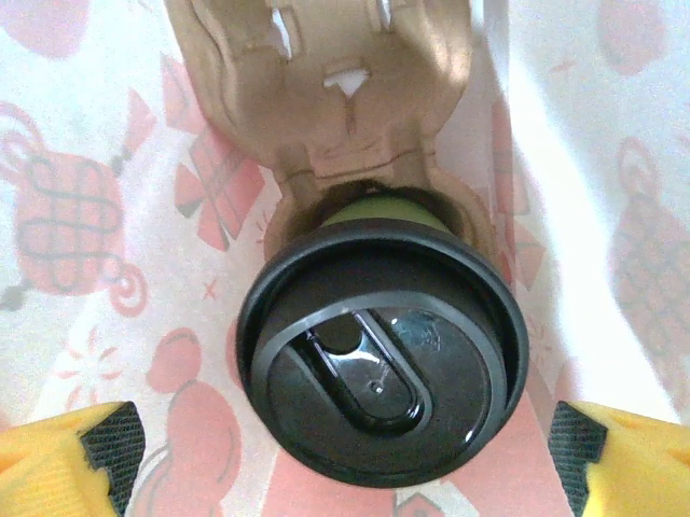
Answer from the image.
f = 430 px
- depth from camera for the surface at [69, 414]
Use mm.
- The surface at [69, 414] sits about 84 mm away.
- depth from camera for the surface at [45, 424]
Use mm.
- The surface at [45, 424] sits about 79 mm away.
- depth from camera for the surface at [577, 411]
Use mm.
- The surface at [577, 411] sits about 83 mm away.
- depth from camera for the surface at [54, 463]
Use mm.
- The surface at [54, 463] sits about 68 mm away.
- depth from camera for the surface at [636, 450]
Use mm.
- The surface at [636, 450] sits about 68 mm away.
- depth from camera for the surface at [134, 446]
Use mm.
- The surface at [134, 446] sits about 91 mm away.
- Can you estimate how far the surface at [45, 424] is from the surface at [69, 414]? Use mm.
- roughly 5 mm
